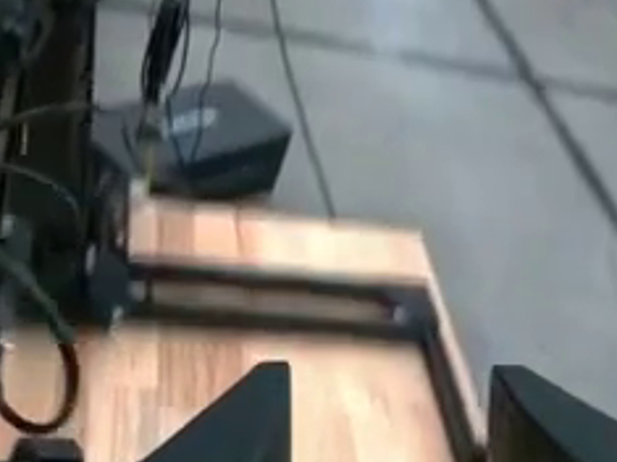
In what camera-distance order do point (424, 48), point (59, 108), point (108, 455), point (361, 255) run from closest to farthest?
point (59, 108), point (108, 455), point (361, 255), point (424, 48)

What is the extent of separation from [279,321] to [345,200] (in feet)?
5.942

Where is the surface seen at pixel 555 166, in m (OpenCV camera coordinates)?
(0.906, -0.235, 3.132)

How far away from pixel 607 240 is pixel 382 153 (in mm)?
814

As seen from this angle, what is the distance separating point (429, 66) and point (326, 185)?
1.045 meters

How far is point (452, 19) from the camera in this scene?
385.8cm

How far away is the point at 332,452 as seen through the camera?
751 millimetres

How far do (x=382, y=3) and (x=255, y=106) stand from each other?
1.670m

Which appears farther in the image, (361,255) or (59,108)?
(361,255)

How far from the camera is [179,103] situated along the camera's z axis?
224.2 centimetres

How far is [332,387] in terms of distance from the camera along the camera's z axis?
808 mm

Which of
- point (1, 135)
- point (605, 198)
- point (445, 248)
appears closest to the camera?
point (1, 135)

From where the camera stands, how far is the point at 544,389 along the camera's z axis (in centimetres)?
9.5

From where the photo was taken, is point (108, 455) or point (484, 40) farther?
point (484, 40)

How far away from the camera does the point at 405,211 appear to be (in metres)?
2.672

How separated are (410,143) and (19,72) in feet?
8.448

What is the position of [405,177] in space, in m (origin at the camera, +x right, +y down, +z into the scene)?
(0.320, -0.176, 2.813)

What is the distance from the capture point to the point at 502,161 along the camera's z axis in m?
3.066

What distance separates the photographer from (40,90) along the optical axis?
58.5 cm

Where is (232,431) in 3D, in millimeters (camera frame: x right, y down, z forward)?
(-7, 20, 83)

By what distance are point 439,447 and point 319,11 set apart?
2.996 m

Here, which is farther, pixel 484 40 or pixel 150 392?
pixel 484 40

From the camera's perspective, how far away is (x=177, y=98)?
7.396ft
